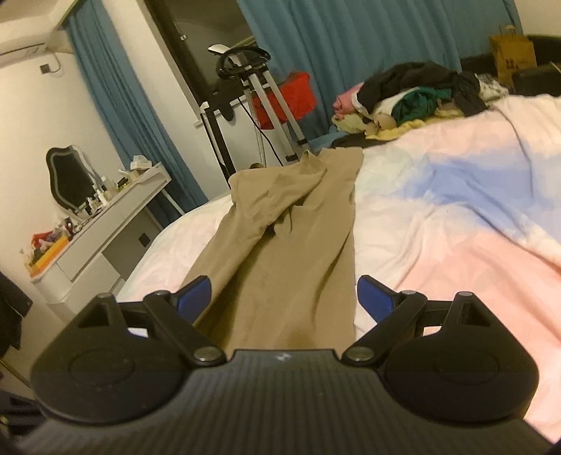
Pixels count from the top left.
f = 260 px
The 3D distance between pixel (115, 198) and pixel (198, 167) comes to 0.743 m.
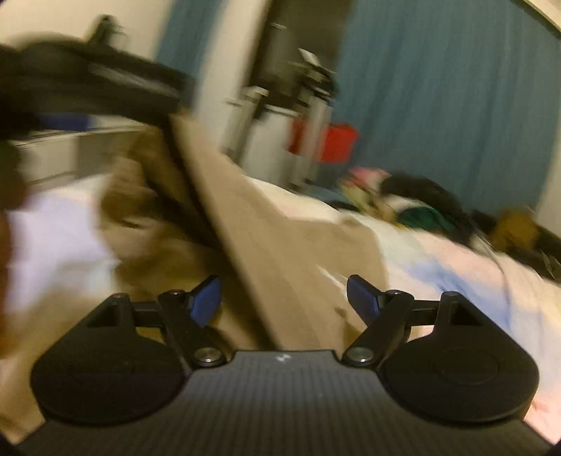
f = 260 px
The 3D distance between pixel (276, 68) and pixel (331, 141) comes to 0.879 m.
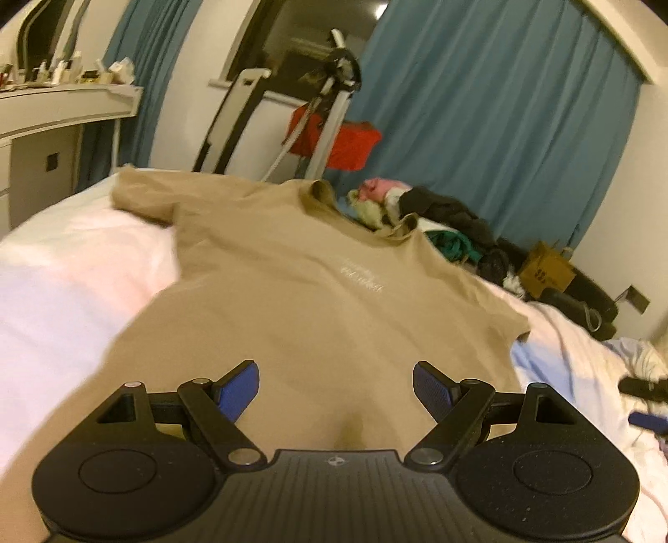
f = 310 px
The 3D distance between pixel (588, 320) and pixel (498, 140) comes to 0.997 m.
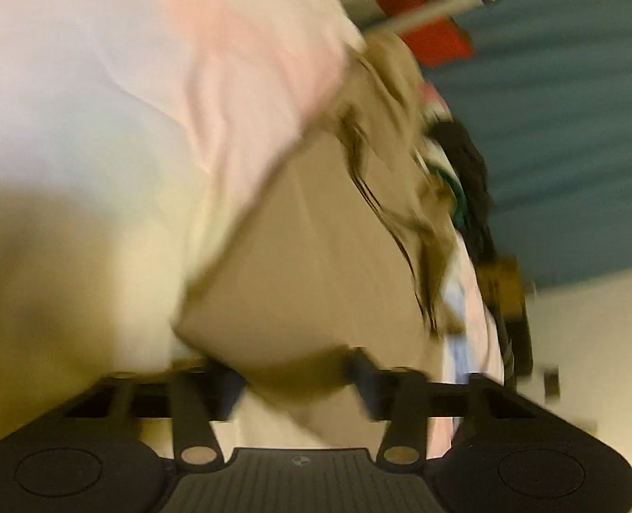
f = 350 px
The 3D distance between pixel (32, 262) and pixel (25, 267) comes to 0.003 m.
